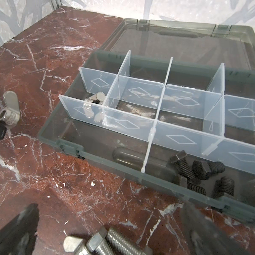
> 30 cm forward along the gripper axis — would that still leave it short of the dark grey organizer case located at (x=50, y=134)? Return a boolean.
False
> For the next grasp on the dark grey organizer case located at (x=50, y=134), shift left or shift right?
left
